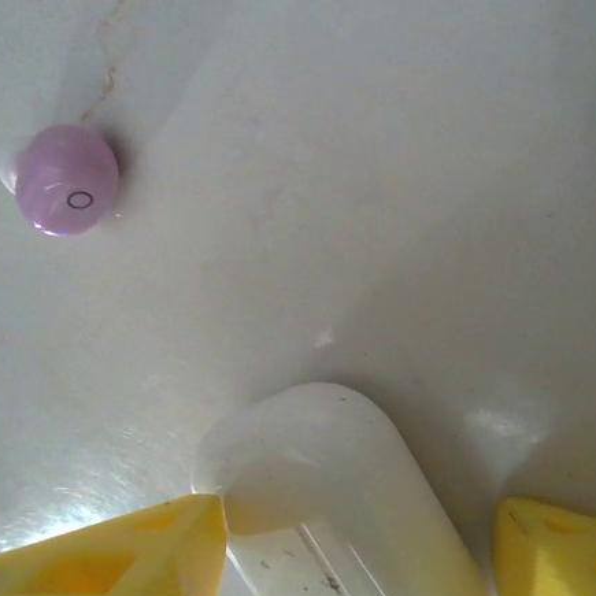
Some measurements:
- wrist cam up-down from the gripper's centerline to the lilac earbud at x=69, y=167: Up: 56 millimeters
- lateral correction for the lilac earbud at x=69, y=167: Left
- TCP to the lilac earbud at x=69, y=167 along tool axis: 24 millimeters
